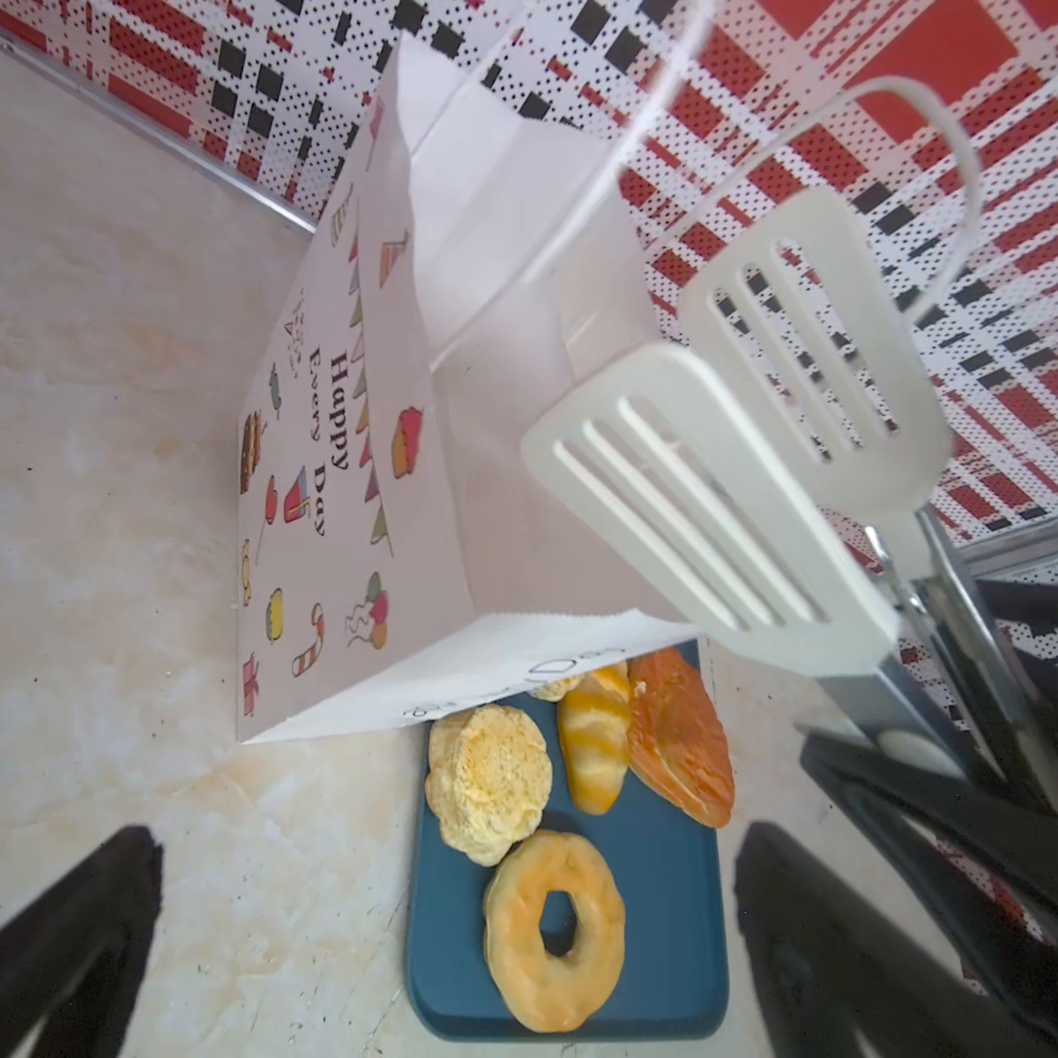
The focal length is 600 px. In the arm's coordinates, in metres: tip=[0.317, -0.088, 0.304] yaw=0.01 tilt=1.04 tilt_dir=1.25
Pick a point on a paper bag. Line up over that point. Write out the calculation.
Paper bag: at (455, 626)
Going straight down, the gripper lands at: (183, 865)
Offset right in the image ~ 0.025 m
Offset up in the image ~ 0.052 m
Image right, in the arm's axes = (cos(yaw), sin(yaw)) = (cos(0.01), sin(0.01)) = (1.000, 0.010)
Image up, in the arm's axes = (-sin(yaw), cos(yaw)) = (-0.010, 1.000)
Move = offset right * image right + offset up * image up = 0.025 * (1.000, 0.010) + 0.052 * (-0.010, 1.000) = (0.024, 0.052) m
Target = tip + move = (0.317, -0.088) + (0.024, 0.052) = (0.341, -0.036) m
Distance to move = sqrt(0.024**2 + 0.052**2) = 0.057 m
Lined up before moving (within 0.02 m)? 0.057 >= 0.02, so no
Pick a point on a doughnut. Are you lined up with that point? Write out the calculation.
Doughnut: at (555, 989)
Going straight down, the gripper lands at: (183, 865)
Offset right in the image ~ 0.223 m
Offset up in the image ~ -0.065 m
Image right, in the arm's axes = (cos(yaw), sin(yaw)) = (cos(0.01), sin(0.01)) = (1.000, 0.010)
Image up, in the arm's axes = (-sin(yaw), cos(yaw)) = (-0.010, 1.000)
Move = offset right * image right + offset up * image up = 0.223 * (1.000, 0.010) + (-0.065) * (-0.010, 1.000) = (0.224, -0.063) m
Target = tip + move = (0.317, -0.088) + (0.224, -0.063) = (0.541, -0.151) m
Distance to move = sqrt(0.224**2 + (-0.063)**2) = 0.233 m
Lined up (within 0.02 m)? 0.233 >= 0.02, so no
